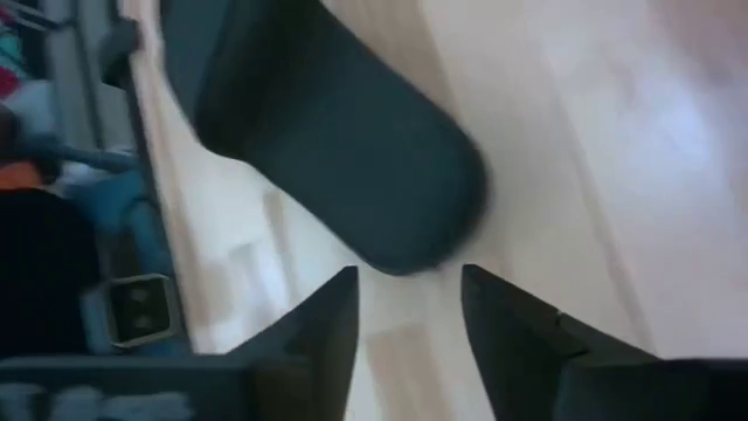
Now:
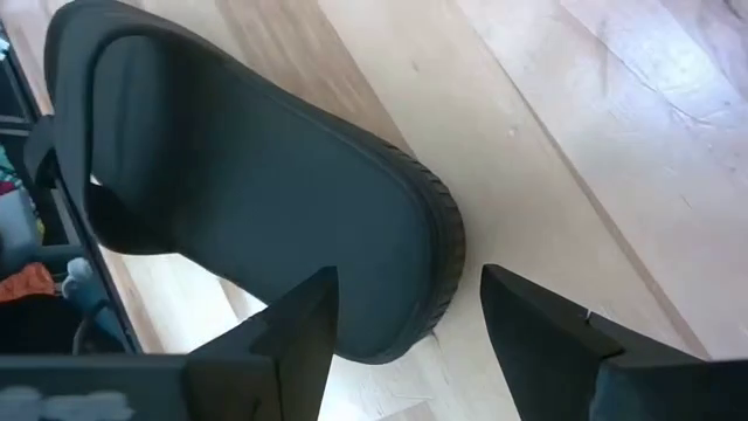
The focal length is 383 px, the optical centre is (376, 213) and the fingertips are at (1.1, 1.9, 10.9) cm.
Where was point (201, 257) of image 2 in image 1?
[265, 169]
